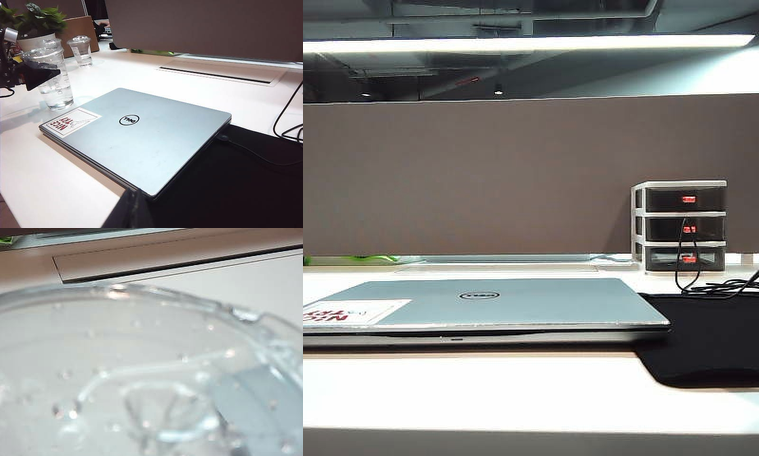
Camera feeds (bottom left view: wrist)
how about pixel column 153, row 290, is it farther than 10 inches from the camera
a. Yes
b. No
a
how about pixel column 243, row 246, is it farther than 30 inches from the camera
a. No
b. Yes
a
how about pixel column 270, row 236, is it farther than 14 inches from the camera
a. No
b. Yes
b
